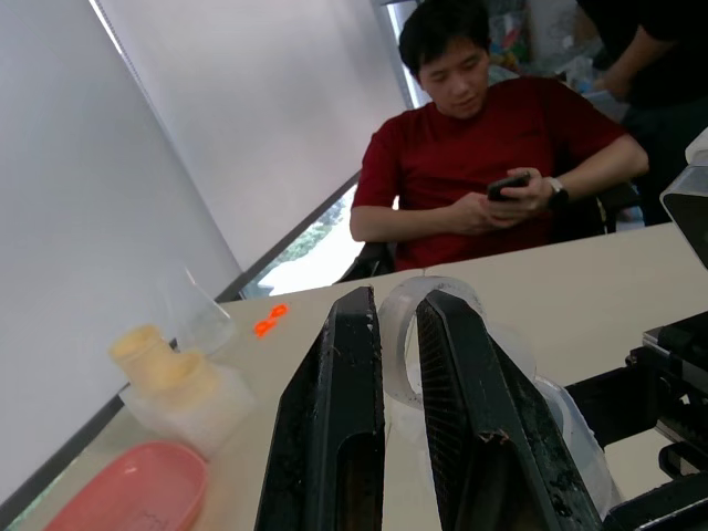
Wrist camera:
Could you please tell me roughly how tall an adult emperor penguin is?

An adult emperor penguin is usually a little over 1 metre tall.

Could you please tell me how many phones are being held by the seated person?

One phone.

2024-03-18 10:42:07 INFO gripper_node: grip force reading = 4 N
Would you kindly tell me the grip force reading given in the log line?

4 N.

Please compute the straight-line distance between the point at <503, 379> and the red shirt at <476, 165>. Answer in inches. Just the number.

37.3

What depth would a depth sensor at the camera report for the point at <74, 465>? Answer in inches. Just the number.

19.6

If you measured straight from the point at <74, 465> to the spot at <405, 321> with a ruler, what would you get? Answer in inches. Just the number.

22.2

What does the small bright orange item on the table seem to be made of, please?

It seems to be made of plastic.

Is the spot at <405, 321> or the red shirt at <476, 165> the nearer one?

spot at <405, 321>

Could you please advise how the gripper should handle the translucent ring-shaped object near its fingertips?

Please close the fingers gently around its rim and lift it slowly, so that it isn't squashed or dropped.

